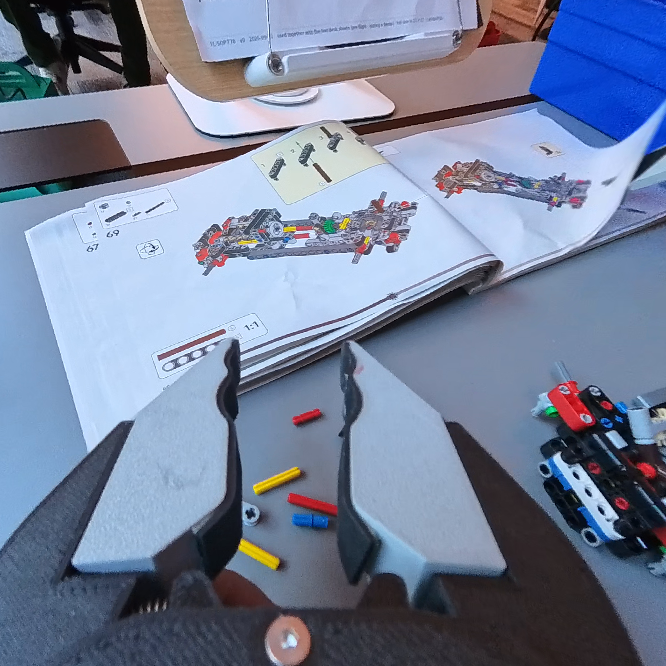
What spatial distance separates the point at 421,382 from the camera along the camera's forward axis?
0.22 metres

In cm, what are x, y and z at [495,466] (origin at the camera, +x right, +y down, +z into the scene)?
(3.4, 3.0, 8.2)

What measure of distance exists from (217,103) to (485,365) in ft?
1.25

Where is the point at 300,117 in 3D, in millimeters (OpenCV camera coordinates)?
(-39, -217, 420)

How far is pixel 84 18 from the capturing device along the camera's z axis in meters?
2.37

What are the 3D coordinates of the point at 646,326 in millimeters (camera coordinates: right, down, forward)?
(207, 0, 282)

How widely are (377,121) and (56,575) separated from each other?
48.0 cm

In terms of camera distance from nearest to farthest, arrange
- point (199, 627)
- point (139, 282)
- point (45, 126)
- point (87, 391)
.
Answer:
point (199, 627) < point (87, 391) < point (139, 282) < point (45, 126)

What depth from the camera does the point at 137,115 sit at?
386mm

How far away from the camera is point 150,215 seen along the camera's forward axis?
0.907ft

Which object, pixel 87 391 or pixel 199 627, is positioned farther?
pixel 87 391

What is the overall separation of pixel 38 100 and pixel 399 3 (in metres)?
0.35

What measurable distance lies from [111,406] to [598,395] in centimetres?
24.5

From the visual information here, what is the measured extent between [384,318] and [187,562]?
0.18 meters

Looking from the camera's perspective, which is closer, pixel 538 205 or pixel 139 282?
pixel 139 282

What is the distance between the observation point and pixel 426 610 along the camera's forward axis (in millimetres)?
62

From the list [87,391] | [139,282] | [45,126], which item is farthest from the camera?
[45,126]

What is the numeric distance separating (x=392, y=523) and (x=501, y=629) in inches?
0.84

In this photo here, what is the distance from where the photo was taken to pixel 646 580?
0.556 feet

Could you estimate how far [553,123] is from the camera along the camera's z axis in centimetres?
47.8

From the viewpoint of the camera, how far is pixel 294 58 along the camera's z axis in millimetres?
300

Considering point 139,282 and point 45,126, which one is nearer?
point 139,282

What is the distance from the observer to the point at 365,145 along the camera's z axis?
0.33 m
